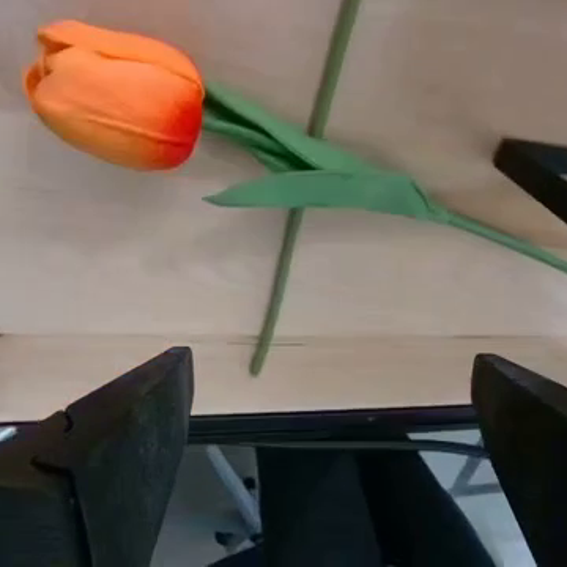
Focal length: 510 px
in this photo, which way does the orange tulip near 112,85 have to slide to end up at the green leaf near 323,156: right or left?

Right.

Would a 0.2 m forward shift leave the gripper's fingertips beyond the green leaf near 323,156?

Yes.

